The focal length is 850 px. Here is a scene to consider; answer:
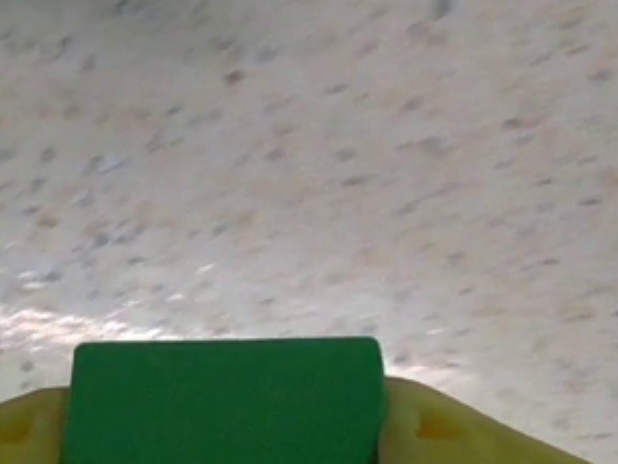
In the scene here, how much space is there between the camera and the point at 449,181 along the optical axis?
0.569ft

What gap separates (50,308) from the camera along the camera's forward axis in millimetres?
163

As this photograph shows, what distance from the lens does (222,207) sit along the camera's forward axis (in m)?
0.163

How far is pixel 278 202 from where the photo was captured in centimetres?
16.6

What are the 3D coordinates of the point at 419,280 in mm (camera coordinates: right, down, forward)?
(22, 10, 182)

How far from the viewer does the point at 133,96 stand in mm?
149

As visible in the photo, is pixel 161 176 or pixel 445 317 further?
pixel 445 317

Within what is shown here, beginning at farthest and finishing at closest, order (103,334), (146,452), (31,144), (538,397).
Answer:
1. (538,397)
2. (103,334)
3. (31,144)
4. (146,452)

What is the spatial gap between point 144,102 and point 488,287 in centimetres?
8.4

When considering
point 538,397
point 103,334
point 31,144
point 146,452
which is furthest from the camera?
point 538,397

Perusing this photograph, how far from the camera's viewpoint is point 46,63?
0.143m

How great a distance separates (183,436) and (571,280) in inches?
5.24

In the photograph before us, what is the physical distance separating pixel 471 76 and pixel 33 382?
0.105m

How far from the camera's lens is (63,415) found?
0.081 m

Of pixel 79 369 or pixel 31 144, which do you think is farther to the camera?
pixel 31 144

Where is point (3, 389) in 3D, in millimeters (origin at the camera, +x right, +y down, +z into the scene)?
(-61, 32, 167)

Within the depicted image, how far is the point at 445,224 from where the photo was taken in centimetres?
17.8

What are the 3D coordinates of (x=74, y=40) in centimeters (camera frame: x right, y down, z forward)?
(-4.1, -3.3, 14.2)

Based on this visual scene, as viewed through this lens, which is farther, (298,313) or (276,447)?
(298,313)

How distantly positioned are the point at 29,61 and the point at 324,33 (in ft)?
0.176

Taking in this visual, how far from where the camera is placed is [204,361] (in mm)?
81

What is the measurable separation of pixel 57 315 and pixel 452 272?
0.081 metres
